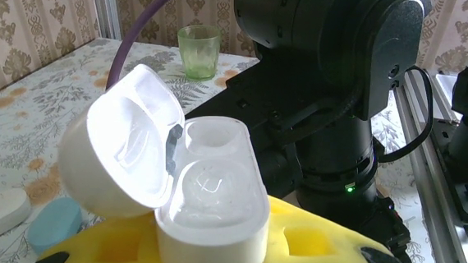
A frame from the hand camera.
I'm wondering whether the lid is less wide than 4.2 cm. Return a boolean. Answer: True
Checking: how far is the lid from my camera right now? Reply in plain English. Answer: Somewhere near 6.1 cm.
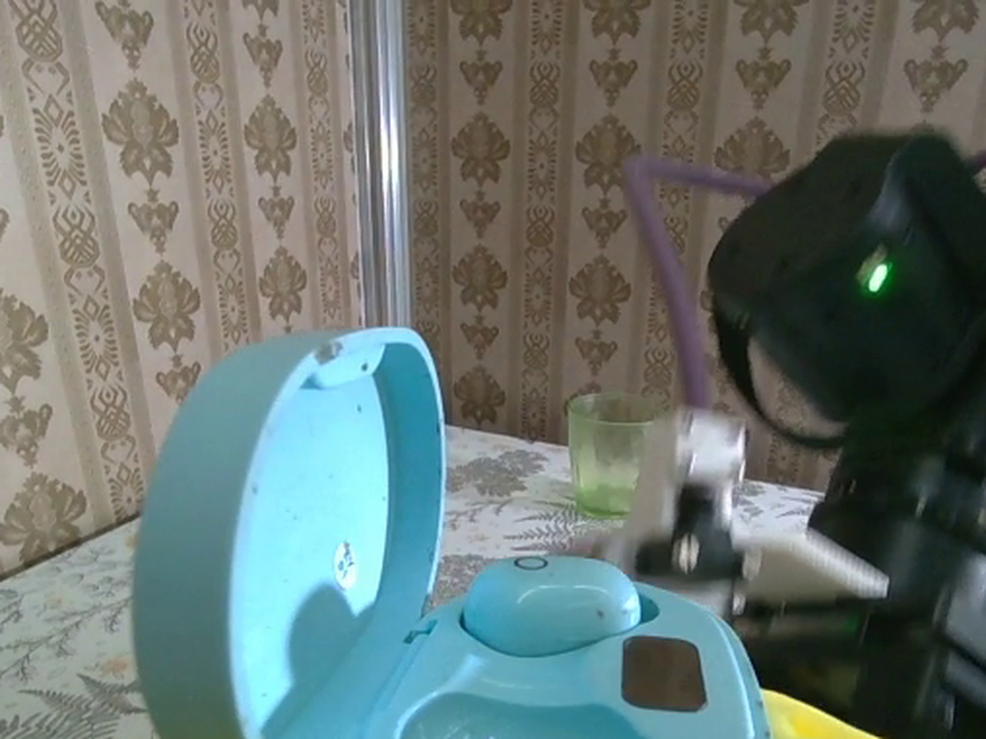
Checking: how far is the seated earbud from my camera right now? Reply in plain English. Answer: Somewhere near 8.9 cm.
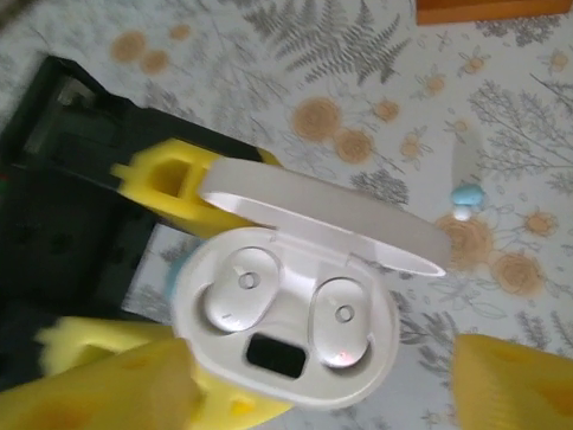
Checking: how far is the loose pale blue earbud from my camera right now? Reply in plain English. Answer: Somewhere near 31.6 cm.
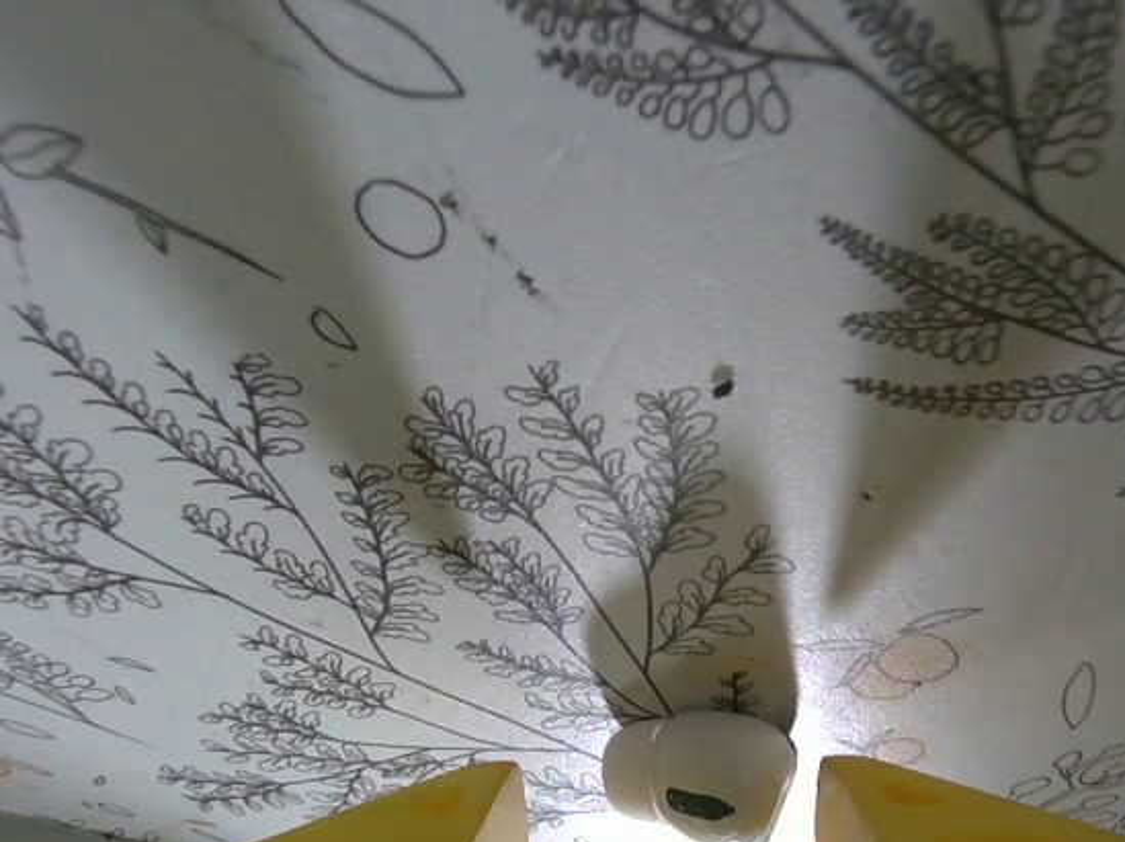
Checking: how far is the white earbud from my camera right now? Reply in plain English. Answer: Somewhere near 9.4 cm.
